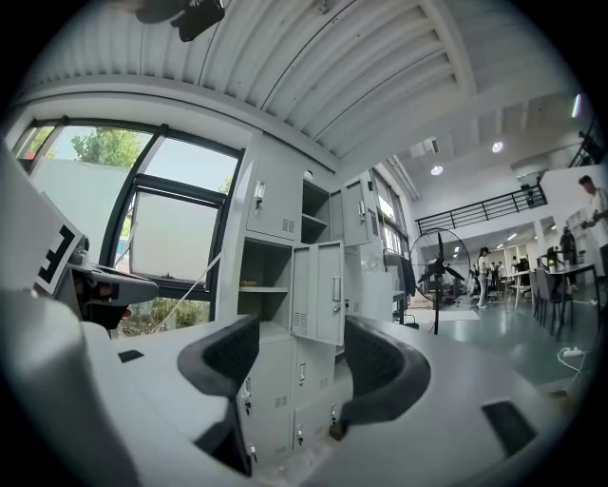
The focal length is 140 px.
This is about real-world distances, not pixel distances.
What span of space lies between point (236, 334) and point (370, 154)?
1.941 metres

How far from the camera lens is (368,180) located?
2465 mm

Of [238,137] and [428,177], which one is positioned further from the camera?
[428,177]

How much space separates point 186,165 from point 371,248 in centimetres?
248.1

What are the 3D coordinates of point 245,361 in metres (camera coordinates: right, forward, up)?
(-0.041, 0.084, -0.081)

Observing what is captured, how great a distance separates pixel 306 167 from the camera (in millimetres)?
1518

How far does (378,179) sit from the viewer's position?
12.650 ft

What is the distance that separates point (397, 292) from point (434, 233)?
3.797 metres

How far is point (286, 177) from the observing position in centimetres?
75.5

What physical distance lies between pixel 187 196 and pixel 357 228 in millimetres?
1357

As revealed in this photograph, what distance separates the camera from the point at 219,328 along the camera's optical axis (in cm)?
7.6

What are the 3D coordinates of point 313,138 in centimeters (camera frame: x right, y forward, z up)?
(11.6, 148.6, 131.2)

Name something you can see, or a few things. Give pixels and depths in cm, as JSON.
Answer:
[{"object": "open door", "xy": [318, 291], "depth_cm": 59.2}]

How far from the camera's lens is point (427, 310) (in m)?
2.830

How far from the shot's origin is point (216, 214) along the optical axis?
3.904 ft

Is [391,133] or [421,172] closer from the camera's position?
[391,133]

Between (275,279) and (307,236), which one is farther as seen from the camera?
(307,236)

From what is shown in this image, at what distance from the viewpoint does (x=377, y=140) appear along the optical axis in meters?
1.319
